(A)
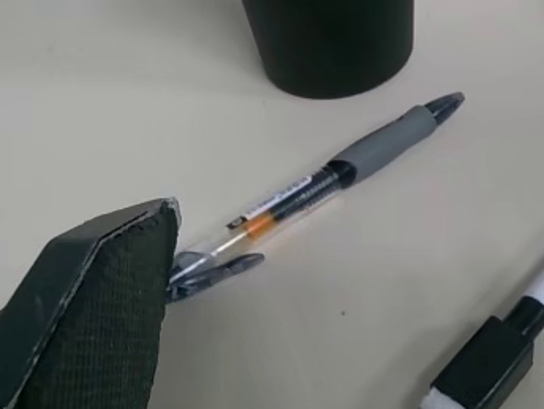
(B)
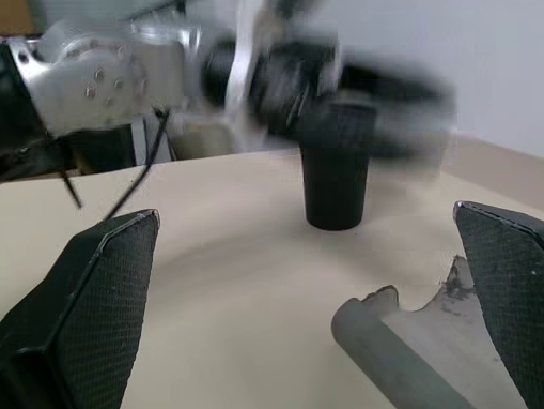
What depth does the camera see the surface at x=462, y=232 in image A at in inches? around 7 inches
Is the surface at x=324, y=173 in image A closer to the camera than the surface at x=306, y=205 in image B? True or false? true
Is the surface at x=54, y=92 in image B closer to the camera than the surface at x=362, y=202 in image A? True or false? false
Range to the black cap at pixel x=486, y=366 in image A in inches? around 5 inches
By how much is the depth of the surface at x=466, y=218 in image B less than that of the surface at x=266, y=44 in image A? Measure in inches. 5 inches
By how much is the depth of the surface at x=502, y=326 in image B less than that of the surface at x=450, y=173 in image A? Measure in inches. 4 inches
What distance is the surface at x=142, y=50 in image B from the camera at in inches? around 10 inches
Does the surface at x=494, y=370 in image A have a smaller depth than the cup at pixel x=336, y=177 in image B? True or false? true
